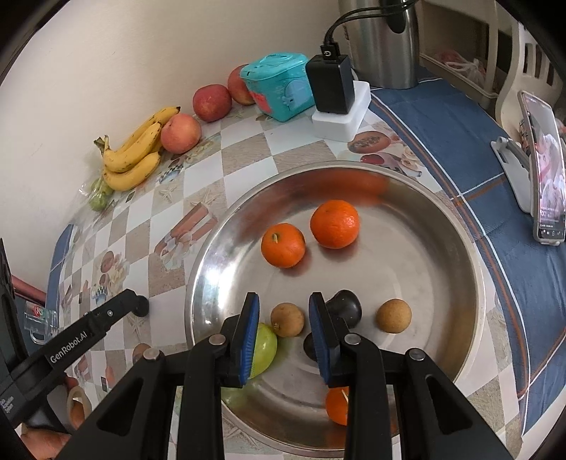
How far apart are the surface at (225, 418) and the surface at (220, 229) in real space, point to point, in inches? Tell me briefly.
Close to 7.1 inches.
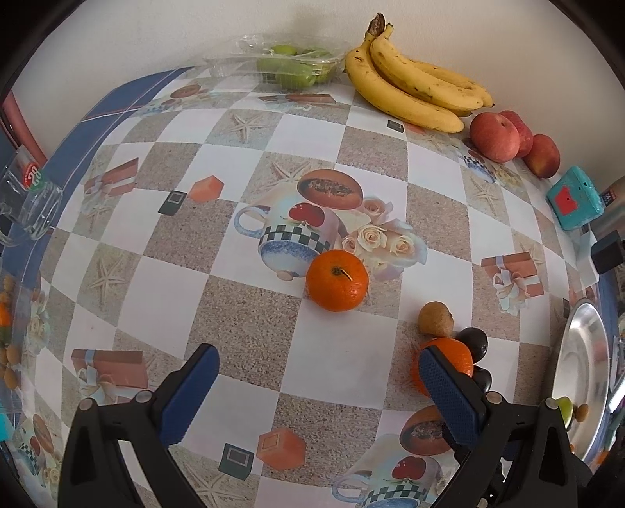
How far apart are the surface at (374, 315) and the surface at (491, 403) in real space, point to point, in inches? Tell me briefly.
Close to 4.1 inches.
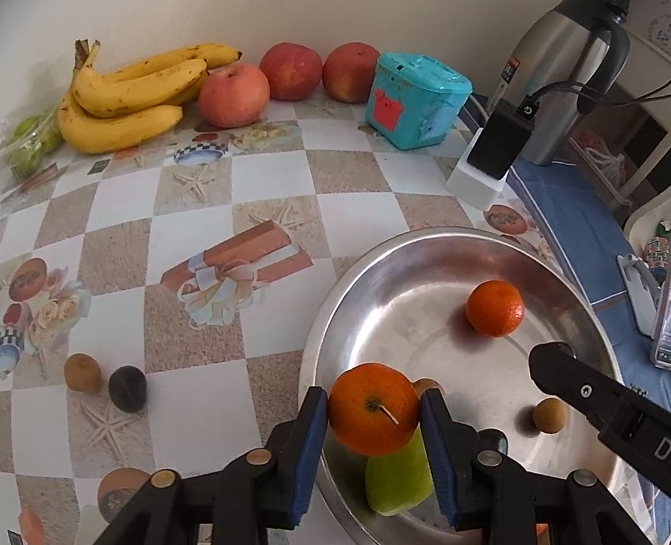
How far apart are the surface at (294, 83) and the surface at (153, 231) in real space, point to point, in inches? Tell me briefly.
Close to 8.8 inches.
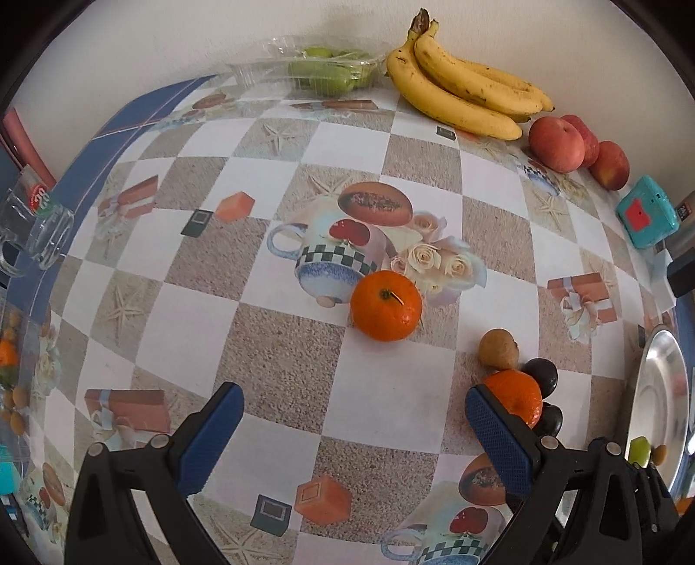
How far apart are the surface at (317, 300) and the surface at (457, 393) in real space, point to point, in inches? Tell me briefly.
Close to 3.9 inches.
